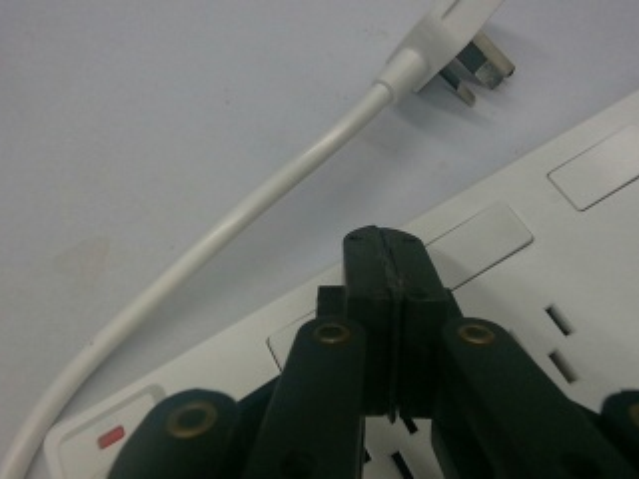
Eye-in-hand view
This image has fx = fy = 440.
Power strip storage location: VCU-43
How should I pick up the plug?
Grip it by its plastic body rather than pulling on the cord or touching the metal pins.

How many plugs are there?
There is one plug.

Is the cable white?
Yes, it's white.

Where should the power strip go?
VCU-43

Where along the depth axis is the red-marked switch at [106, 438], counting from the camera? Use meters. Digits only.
0.110

